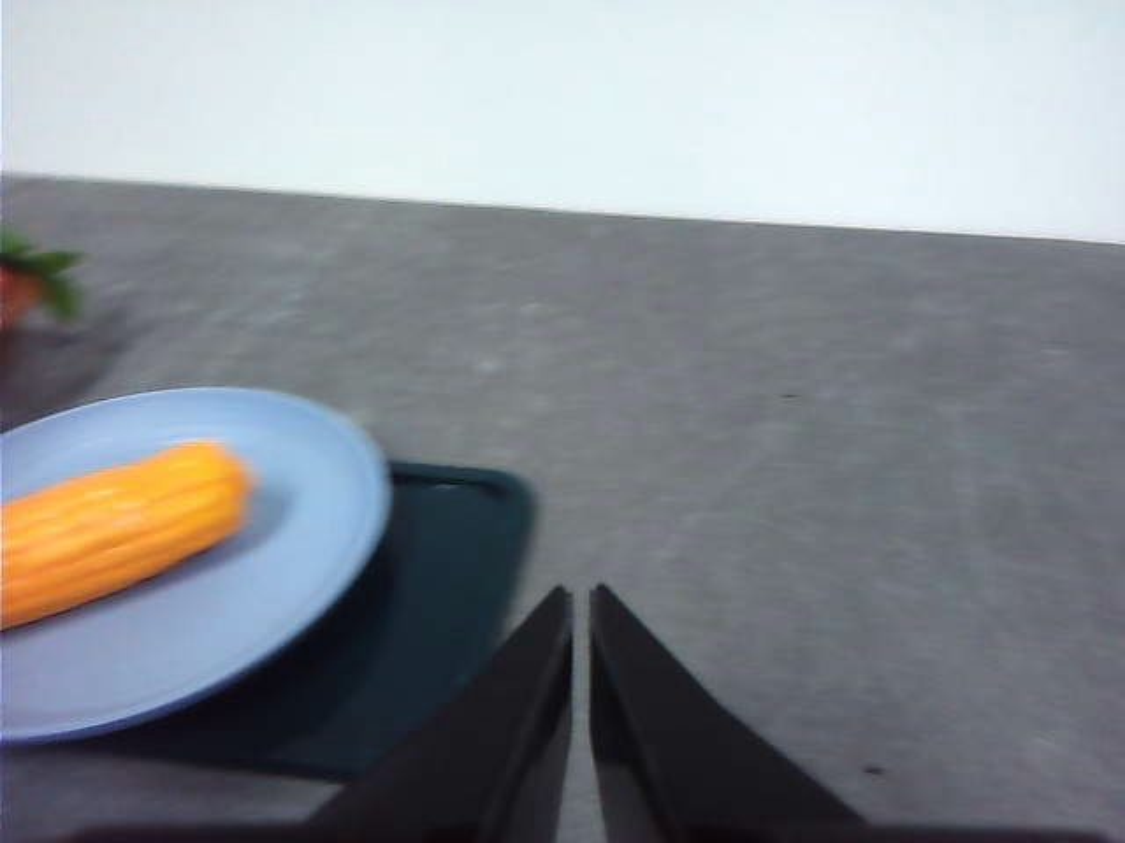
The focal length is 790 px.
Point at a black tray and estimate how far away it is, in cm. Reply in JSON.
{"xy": [412, 631], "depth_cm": 31.8}
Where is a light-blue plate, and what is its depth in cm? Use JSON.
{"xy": [102, 666], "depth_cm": 29.2}
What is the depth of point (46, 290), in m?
0.446
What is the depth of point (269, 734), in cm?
27.8
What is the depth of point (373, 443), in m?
0.425
